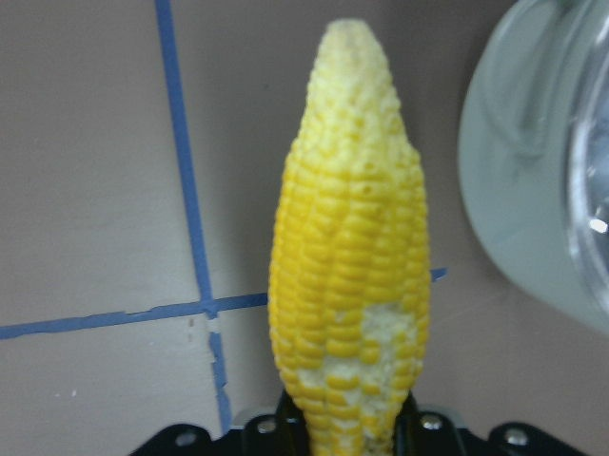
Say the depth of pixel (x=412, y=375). 12.2 cm
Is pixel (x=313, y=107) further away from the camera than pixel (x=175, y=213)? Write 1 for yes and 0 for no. 0
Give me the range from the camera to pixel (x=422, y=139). 32.0 cm
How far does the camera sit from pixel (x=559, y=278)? 24.1 cm
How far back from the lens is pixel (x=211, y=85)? 30.4 cm
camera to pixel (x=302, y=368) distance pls 11.8 cm
